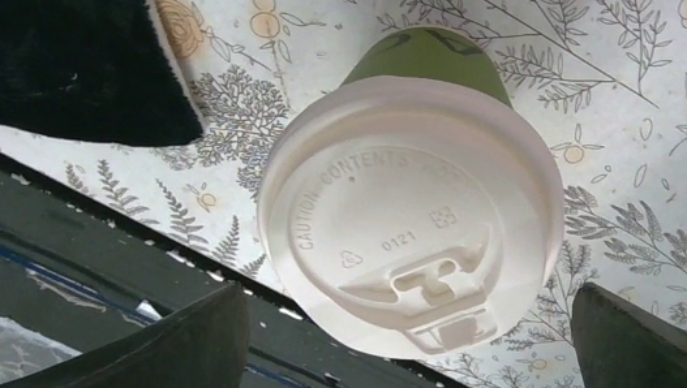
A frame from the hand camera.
Range to the surface at (505, 42)?
=> I'd say 236 millimeters.
I need to know which of the surface at (142, 292) and the surface at (131, 48) is farther from the camera.
=> I'd go with the surface at (142, 292).
depth from camera for the surface at (14, 29)
=> Depth: 242 millimeters.
Which is nearer in depth, the surface at (9, 348) or the surface at (171, 77)?
=> The surface at (171, 77).
Range to the surface at (363, 156)?
=> Maybe 146 millimeters.
